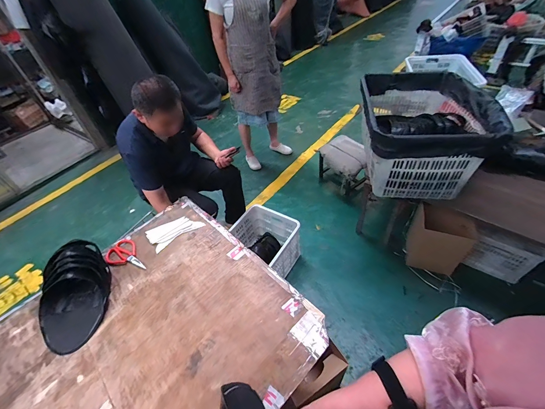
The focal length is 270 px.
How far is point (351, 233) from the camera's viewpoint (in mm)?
1784

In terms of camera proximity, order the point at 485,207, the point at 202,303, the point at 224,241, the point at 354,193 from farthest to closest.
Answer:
the point at 354,193 > the point at 485,207 > the point at 224,241 > the point at 202,303

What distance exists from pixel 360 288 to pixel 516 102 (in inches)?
61.29

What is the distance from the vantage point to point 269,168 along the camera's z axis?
7.704 feet

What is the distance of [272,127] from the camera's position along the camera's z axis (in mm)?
2280

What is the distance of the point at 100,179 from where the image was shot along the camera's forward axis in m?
2.286

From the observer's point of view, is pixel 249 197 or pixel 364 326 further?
pixel 249 197

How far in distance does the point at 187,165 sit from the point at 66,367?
100.6 centimetres

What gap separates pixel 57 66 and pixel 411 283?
9.822 ft

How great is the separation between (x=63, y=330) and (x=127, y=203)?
1438 millimetres

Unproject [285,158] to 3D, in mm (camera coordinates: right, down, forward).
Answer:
(117, -413, 2393)

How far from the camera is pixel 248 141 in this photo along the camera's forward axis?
7.493ft

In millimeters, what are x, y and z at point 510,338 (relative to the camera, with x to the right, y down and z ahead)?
(252, 142, 281)

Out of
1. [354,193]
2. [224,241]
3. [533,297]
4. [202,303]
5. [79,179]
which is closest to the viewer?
[202,303]

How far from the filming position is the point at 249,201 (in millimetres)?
2024

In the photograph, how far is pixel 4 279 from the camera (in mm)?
1680

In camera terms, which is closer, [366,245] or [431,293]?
[431,293]

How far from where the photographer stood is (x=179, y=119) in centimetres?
121.3

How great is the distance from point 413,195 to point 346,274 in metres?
0.576

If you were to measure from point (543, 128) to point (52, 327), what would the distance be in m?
2.611

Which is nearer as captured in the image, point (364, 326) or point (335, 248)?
point (364, 326)

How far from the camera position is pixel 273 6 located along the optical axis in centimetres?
170.8

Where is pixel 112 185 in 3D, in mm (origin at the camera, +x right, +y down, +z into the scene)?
(-1341, -156, 2227)
